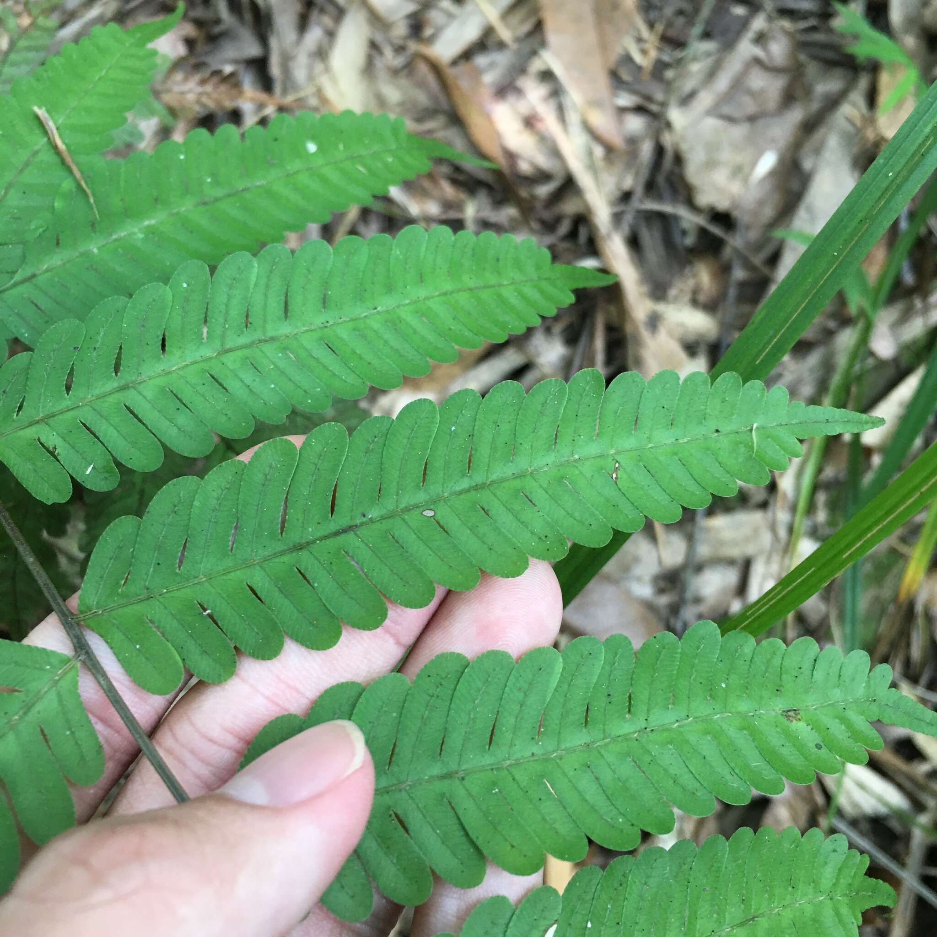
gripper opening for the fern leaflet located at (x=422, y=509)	3.0 cm
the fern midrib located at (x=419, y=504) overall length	12.7 cm
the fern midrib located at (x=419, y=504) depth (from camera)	17.7 cm
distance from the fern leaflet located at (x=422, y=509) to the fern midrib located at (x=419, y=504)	0.1 cm
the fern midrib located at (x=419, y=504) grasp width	0.1 cm
